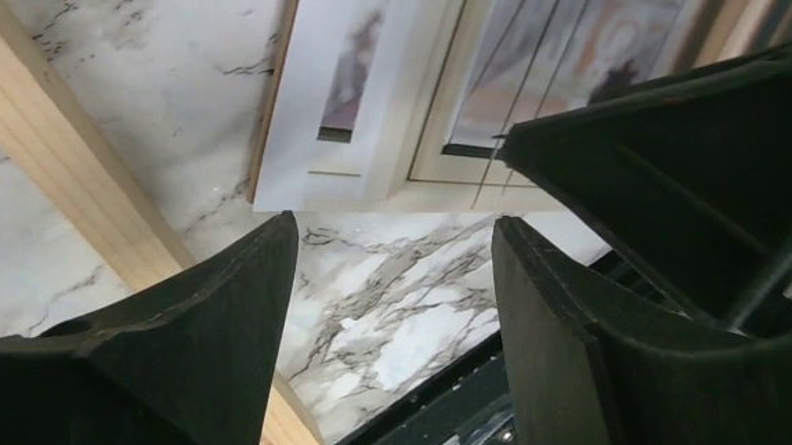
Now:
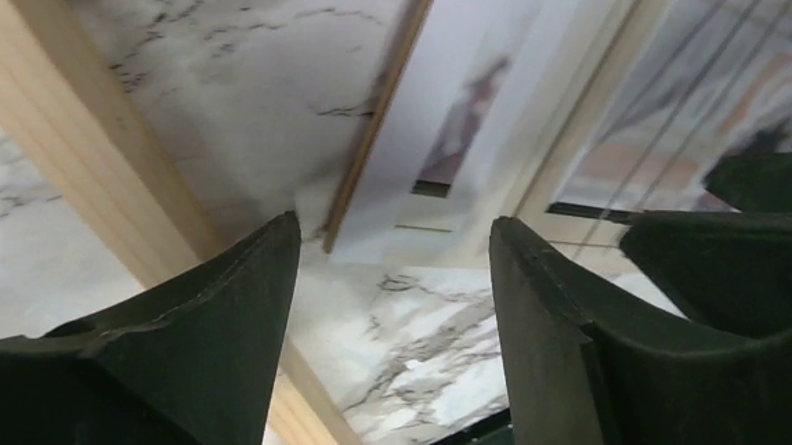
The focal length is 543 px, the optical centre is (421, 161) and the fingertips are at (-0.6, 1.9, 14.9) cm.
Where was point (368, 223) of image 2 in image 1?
[283, 172]
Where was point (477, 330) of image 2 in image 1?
[402, 283]
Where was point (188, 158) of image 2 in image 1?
[111, 120]
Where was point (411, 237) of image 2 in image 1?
[324, 183]
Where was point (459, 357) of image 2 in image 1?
[390, 312]
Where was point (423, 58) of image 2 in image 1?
[308, 19]
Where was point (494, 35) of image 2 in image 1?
out of view
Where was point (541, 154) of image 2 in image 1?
[426, 98]
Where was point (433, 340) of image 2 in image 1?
[362, 296]
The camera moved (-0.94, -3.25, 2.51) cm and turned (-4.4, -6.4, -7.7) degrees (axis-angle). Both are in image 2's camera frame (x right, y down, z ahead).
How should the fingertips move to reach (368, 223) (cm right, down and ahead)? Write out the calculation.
Same point in image 1: (283, 172)
Lens distortion: small
Without the rotation = (283, 172) rotated by (4.4, 6.4, 7.7) degrees = (348, 116)
Parallax in y = 116 − 223 = -107 px
Pixels from centre = 116 − 161 = -45 px
Depth = (focal length × move down − pixels from centre × move ahead) / parallax = (543 × (-3.25) − (-45) × 2.51) / (-107) = (-1764.75 − (-112.95)) / (-107) = -1651.8 / (-107) = 15.4 cm
Right of the camera = (x − centre x) × depth / focal length = (368 − 421) × 15.4 / 543 = -1.5 cm
Down from the camera = (y − centre y) × depth / focal length = (223 − 161) × 15.4 / 543 = 1.8 cm
Offset = (right, down, depth) − fingertips = (-1.5, 1.8, 15.4) − (-0.6, 1.9, 14.9) = (-0.9, -0.1, 0.5) cm
Between the fingers? yes
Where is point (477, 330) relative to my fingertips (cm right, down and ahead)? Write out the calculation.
Same point in image 1: (402, 283)
Lens distortion: small
Without the rotation = (402, 283) rotated by (4.4, 6.4, 7.7) degrees = (449, 240)
Parallax in y = 240 − 330 = -90 px
Pixels from centre = 240 − 161 = 79 px
Depth = (focal length × move down − pixels from centre × move ahead) / parallax = (543 × (-3.25) − 79 × 2.51) / (-90) = (-1764.75 − 198.29) / (-90) = -1963.04 / (-90) = 21.8 cm
Right of the camera = (x − centre x) × depth / focal length = (477 − 421) × 21.8 / 543 = 2.2 cm
Down from the camera = (y − centre y) × depth / focal length = (330 − 161) × 21.8 / 543 = 6.8 cm
Offset = (right, down, depth) − fingertips = (2.2, 6.8, 21.8) − (-0.6, 1.9, 14.9) = (2.8, 4.9, 6.9) cm
Between the fingers? no
